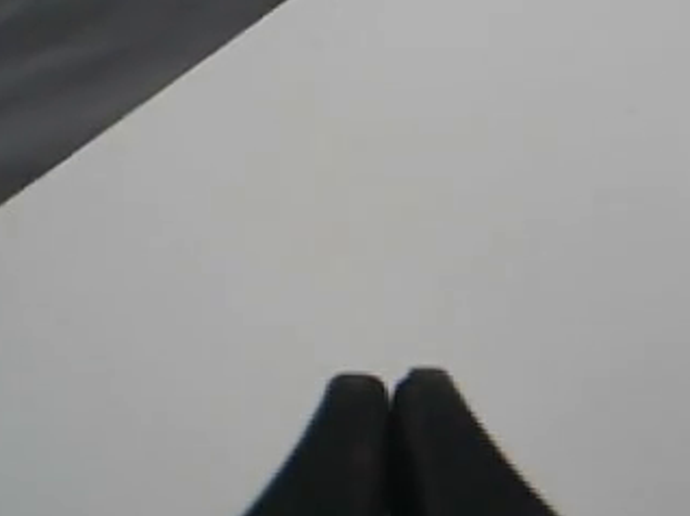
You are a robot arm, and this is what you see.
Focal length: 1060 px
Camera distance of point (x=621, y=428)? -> Roughly 16.7 inches
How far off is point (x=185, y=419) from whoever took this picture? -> Roughly 20.1 inches
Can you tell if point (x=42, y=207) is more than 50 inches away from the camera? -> No
